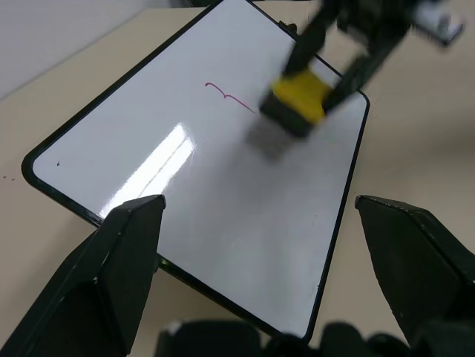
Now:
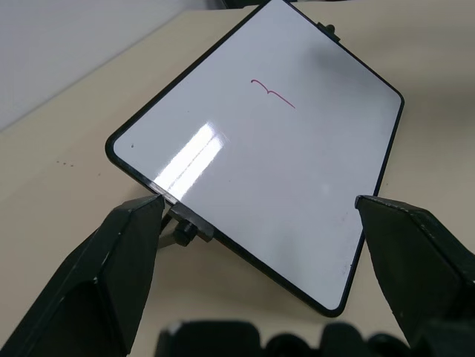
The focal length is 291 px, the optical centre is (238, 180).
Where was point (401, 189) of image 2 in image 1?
hidden
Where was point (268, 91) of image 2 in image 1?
[224, 95]
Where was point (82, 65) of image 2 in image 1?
[27, 65]
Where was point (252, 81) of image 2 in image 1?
[207, 84]
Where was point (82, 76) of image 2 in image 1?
[28, 76]
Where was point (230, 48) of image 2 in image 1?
[181, 48]
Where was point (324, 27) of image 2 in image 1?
[286, 26]
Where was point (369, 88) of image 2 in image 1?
hidden
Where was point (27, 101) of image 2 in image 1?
out of view
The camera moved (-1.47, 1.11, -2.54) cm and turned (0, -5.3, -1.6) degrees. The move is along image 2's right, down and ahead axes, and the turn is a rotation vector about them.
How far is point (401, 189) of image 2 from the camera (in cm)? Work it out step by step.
In image 1: hidden, so can't triangulate
Depth ≈ 27.4 cm
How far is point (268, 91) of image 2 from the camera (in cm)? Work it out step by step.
In image 1: (224, 95)
Lens distortion: small
Without the rotation = (224, 95) rotated by (0, 5.3, 1.6) degrees = (253, 95)
Parallax in x = 253 - 268 = -15 px
Pixels from centre = 253 - 238 = 15 px
Depth = (focal length * move right - pixels from centre * move ahead) / parallax = (291 * (-1.47) - 15 * (-2.54)) / (-15) = (-427.77 - (-38.1)) / (-15) = -389.67 / (-15) = 26.0 cm
